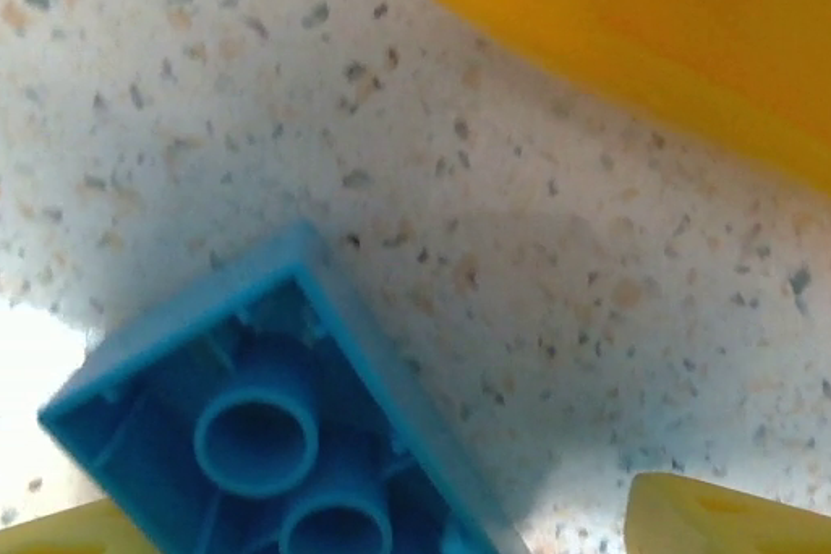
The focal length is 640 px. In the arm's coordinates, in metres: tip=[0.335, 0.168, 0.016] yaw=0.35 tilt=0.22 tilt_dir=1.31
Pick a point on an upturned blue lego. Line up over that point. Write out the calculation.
Upturned blue lego: pixel (316, 506)
Spot straight below the gripper: (424, 504)
Gap right in the image ≈ -0.014 m
Gap up in the image ≈ 0.014 m
Image right, in the arm's axes = (cos(yaw), sin(yaw)) = (cos(0.35), sin(0.35)) = (0.939, 0.343)
Image up, in the arm's axes = (-sin(yaw), cos(yaw)) = (-0.343, 0.939)
Move = gap right · image right + gap up · image up = -0.014 · (0.939, 0.343) + 0.014 · (-0.343, 0.939) = (-0.018, 0.008) m
Goal = tip + move = (0.335, 0.168) + (-0.018, 0.008) = (0.317, 0.176) m
Length of the move = √((-0.018)² + 0.008²) = 0.01970 m
Already lined up (within 0.02 m)? 0.01970 < 0.02, so yes
